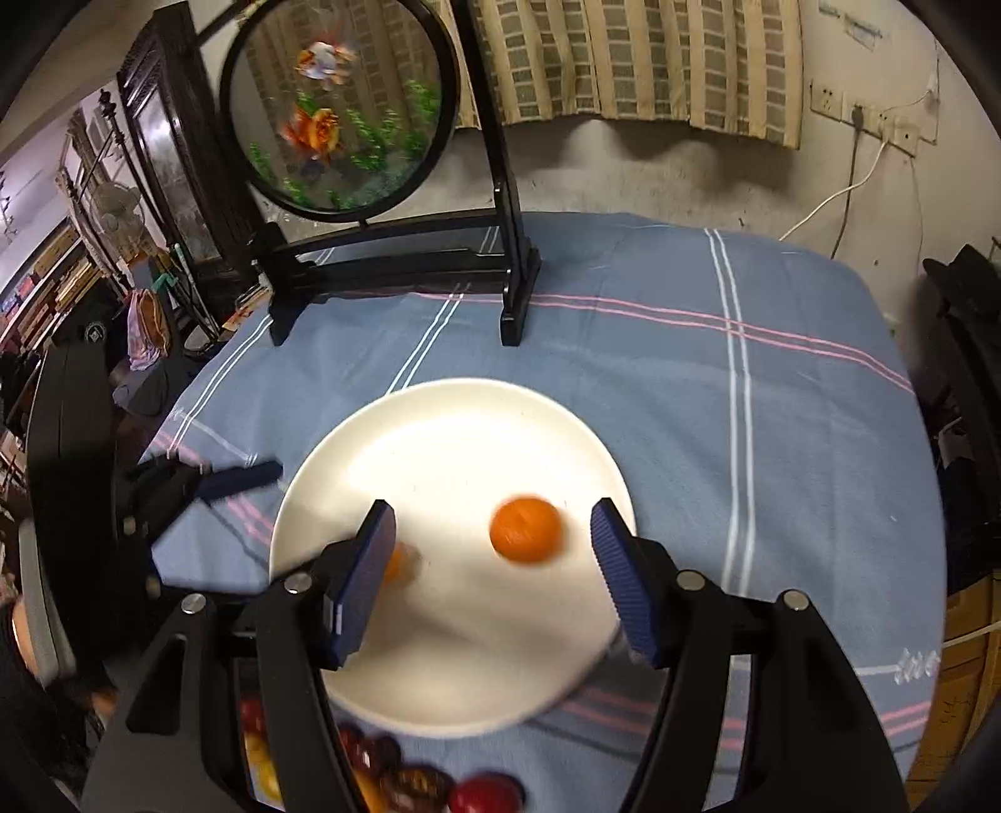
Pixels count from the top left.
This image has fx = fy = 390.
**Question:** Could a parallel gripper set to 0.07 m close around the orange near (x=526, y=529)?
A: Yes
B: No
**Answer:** A: Yes

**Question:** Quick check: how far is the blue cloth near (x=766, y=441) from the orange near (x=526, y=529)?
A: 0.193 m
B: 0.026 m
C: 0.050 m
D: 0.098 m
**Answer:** A: 0.193 m

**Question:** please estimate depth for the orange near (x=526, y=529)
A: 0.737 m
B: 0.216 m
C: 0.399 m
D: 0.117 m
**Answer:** B: 0.216 m

